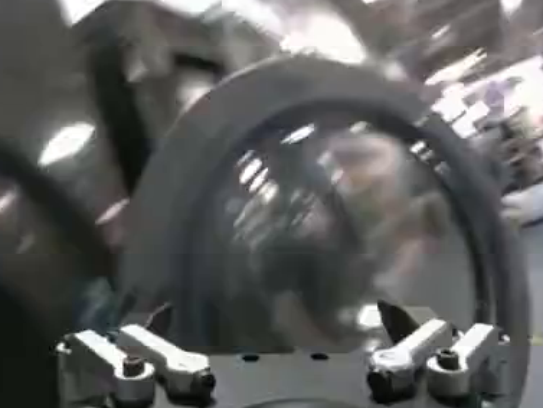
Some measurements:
[request] Calculate the distance from the point at (49, 237) to the point at (18, 195). (Unit: inches) Format: JSON
[reply] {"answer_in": 1.8}
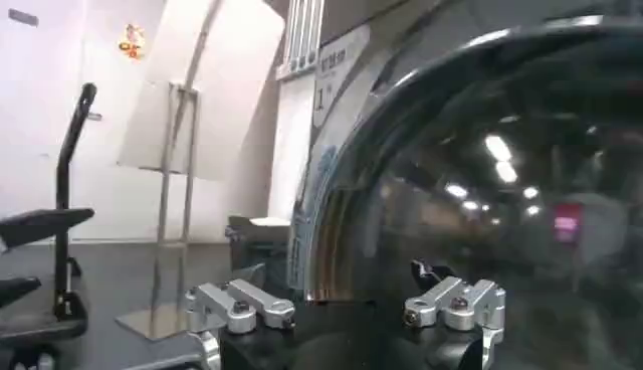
[request] Calculate the distance from the point at (610, 27) to the point at (44, 136). (Unit: inches) Format: JSON
[reply] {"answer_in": 143.5}
